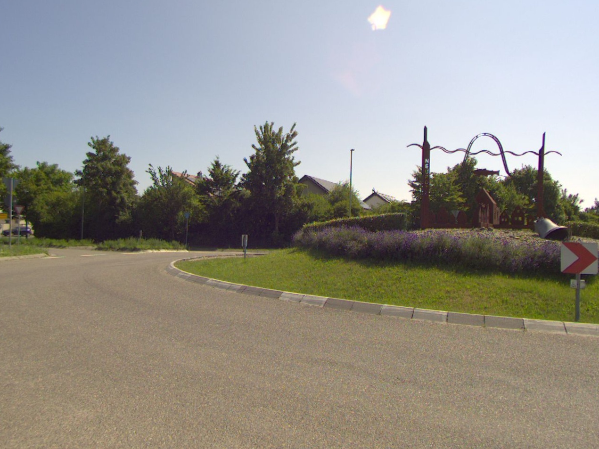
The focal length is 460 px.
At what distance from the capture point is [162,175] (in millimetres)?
42913

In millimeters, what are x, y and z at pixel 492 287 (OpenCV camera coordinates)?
(3829, 1217, 9853)

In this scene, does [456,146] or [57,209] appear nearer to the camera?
[456,146]

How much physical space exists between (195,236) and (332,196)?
15.1 metres

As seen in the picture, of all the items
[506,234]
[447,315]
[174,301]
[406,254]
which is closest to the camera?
[447,315]

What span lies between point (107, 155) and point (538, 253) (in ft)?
150

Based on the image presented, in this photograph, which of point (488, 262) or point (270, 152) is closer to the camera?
point (488, 262)

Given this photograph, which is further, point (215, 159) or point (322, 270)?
point (215, 159)

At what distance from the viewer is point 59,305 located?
296 inches

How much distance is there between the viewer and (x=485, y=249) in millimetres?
11116

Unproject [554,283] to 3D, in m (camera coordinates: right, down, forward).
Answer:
(5.21, 1.16, 10.25)

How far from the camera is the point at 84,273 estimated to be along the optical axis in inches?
476

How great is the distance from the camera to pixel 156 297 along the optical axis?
843 centimetres

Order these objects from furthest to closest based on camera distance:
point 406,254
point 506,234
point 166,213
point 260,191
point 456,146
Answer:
point 166,213 > point 260,191 > point 456,146 > point 506,234 > point 406,254

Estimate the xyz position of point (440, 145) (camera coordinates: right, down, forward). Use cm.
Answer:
(498, -271, 1725)

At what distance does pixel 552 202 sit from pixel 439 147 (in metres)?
67.8

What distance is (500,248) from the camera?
37.3 ft

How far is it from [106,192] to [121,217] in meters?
2.89

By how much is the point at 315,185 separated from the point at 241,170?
18539 mm

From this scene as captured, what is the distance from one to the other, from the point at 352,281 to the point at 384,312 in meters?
3.16

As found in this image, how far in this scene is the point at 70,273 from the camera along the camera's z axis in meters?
12.0

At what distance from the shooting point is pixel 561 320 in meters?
7.13

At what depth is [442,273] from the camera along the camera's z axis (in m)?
10.8
